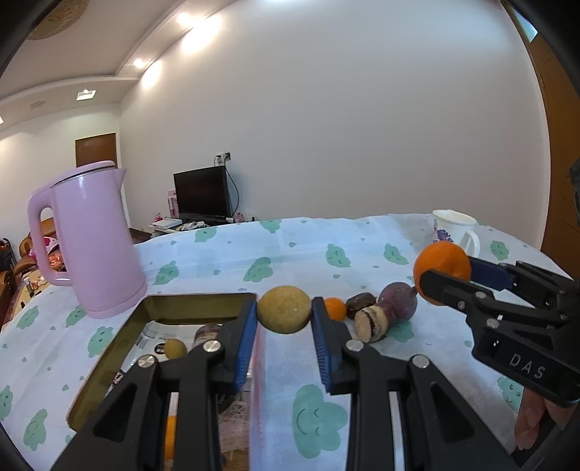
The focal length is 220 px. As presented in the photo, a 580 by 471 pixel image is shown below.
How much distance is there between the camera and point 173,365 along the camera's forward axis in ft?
0.226

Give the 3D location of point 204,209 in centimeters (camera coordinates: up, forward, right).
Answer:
(35.4, 191.7, -73.1)

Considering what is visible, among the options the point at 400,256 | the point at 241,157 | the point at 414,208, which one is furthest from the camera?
the point at 241,157

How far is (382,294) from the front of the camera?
236mm

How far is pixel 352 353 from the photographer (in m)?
0.073

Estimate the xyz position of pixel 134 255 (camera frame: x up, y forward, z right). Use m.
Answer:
(-0.012, 0.311, -0.252)

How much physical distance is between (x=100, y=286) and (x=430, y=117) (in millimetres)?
1545

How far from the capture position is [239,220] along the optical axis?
1716mm

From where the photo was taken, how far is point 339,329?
91 millimetres

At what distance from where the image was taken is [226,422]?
0.132 m

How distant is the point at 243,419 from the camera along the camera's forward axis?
0.137 meters

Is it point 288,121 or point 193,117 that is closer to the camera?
point 288,121

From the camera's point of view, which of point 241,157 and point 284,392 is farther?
point 241,157

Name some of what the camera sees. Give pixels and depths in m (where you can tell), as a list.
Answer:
- cut purple sweet potato (393, 312): 0.211 m
- pink kettle (90, 239)
- small yellow fruit (175, 348): 0.187 m
- open pink tin (197, 298): 0.239 m
- round yellow-brown fruit (283, 314): 0.105 m

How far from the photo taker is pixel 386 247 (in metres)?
0.419

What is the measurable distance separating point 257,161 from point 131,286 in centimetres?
152.1

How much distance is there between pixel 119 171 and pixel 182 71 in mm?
2497

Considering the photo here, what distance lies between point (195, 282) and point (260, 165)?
1449 mm
